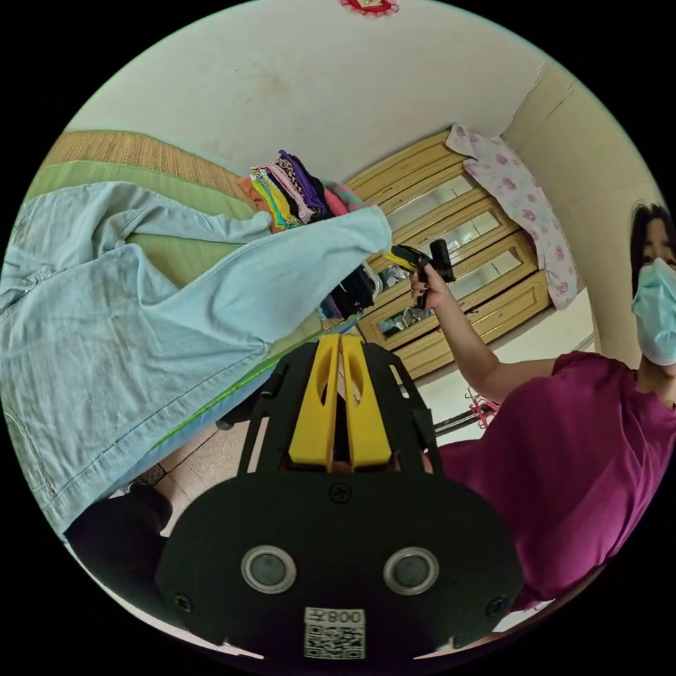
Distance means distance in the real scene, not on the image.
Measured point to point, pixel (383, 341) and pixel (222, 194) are 87.6 inches apart.
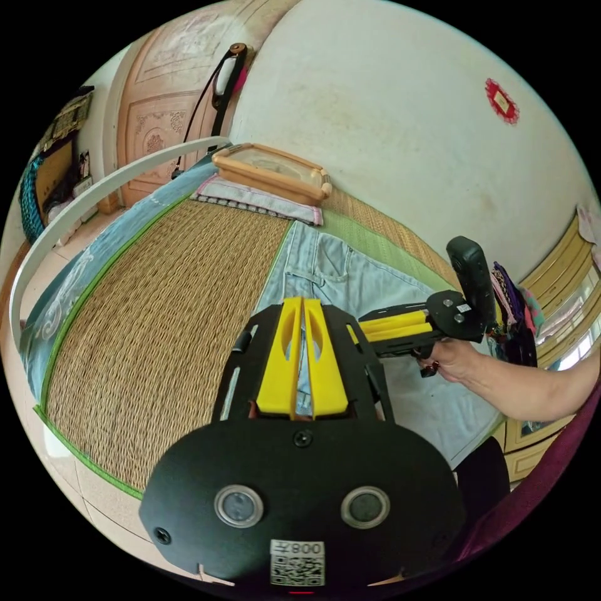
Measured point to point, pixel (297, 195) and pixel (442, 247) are 50.3 inches apart.
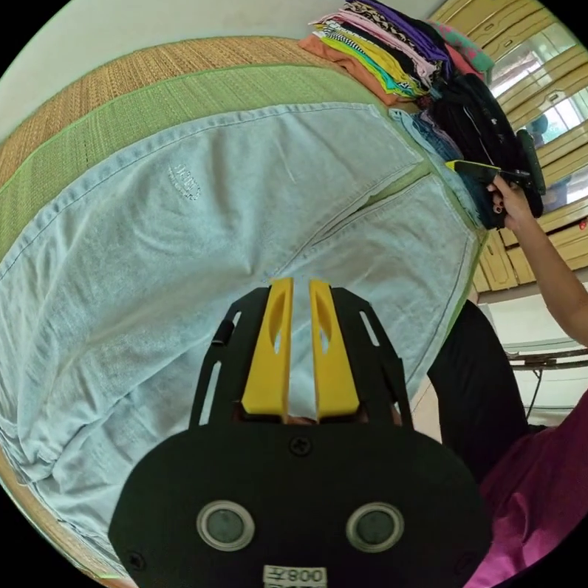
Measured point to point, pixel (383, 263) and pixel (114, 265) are 18.2 inches apart.
